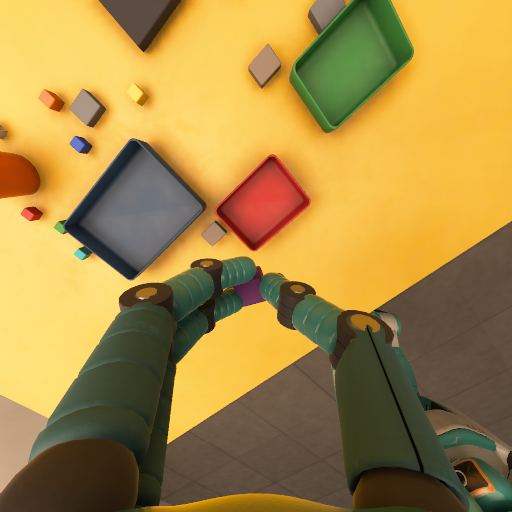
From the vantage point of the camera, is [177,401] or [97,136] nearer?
[97,136]

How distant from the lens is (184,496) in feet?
7.372

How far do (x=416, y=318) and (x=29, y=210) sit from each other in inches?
75.40

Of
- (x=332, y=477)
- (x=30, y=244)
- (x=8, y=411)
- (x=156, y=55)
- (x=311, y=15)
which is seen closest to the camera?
(x=311, y=15)

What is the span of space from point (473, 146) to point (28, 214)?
75.9cm

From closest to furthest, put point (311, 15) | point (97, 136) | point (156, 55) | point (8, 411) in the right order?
point (311, 15)
point (156, 55)
point (97, 136)
point (8, 411)

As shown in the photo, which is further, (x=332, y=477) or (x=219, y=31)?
(x=332, y=477)

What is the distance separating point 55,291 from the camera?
0.426 meters

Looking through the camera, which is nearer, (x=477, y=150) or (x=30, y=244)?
(x=477, y=150)

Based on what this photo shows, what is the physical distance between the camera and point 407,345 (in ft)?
4.938

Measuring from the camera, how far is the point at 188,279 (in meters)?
0.087

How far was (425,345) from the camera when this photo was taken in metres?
1.507

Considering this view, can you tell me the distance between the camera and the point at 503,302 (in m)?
1.379

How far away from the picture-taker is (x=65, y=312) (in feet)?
1.458

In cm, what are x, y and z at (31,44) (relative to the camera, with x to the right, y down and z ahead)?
(-31.4, -29.5, 28.5)

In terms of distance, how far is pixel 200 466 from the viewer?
204.1cm

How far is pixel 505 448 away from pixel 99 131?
3.359ft

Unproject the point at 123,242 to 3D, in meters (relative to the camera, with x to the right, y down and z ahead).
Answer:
(-0.247, -0.025, 0.381)

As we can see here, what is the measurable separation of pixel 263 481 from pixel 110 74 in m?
3.246

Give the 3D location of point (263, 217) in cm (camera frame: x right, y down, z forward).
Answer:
(1.4, -6.9, 36.7)

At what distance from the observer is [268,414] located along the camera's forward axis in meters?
1.767

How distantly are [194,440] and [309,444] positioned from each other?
1.079 meters

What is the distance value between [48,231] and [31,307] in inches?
7.60
